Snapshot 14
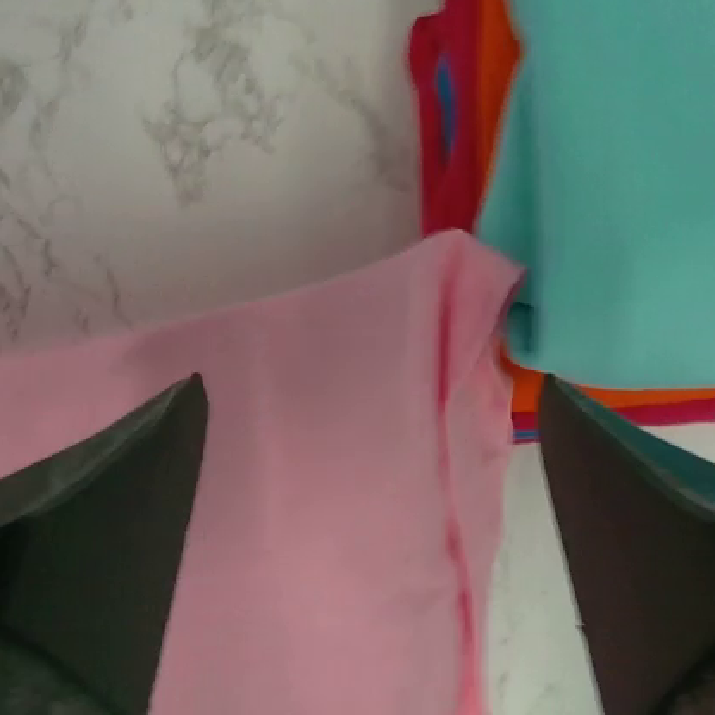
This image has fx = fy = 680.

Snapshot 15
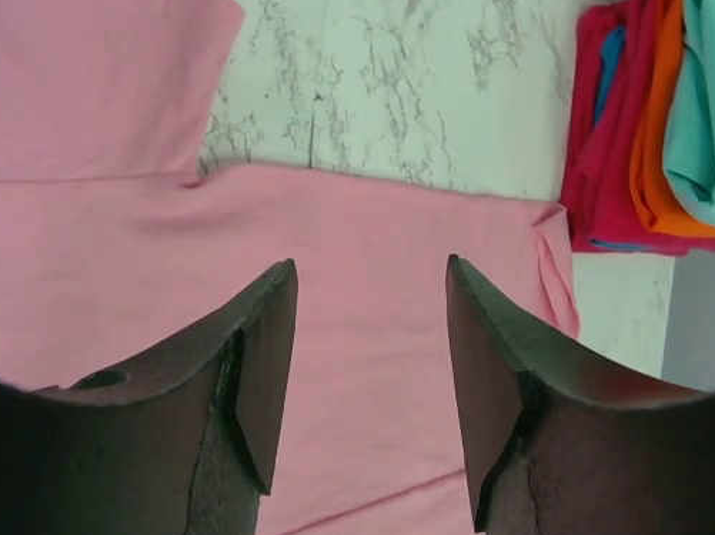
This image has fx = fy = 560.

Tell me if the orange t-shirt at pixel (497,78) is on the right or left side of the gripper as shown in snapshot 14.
Right
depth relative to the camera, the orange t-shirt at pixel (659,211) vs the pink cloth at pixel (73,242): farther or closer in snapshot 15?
Farther
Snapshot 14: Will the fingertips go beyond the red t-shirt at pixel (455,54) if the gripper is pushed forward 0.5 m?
Yes
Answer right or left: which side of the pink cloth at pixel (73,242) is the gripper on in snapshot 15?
Right
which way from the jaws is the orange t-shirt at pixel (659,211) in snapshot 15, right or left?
Right
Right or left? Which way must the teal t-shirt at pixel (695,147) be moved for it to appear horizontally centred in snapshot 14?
Left
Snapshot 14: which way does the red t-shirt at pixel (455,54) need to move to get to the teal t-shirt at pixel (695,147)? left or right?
Right
